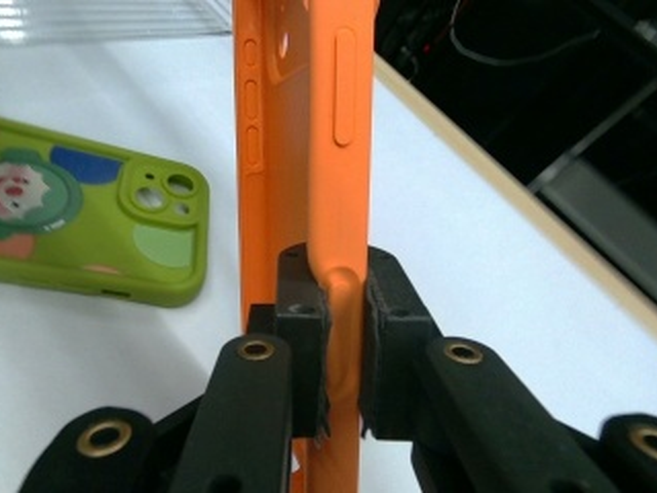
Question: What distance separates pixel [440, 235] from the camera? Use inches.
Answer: 12.2 inches

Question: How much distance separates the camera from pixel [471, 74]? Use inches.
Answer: 55.6 inches

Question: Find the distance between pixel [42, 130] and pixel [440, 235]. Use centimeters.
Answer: 24.0 centimeters

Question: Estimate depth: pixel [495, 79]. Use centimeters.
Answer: 134.4 centimeters

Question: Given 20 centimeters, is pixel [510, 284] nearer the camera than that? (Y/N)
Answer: N

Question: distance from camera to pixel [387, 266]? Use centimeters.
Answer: 9.2 centimeters

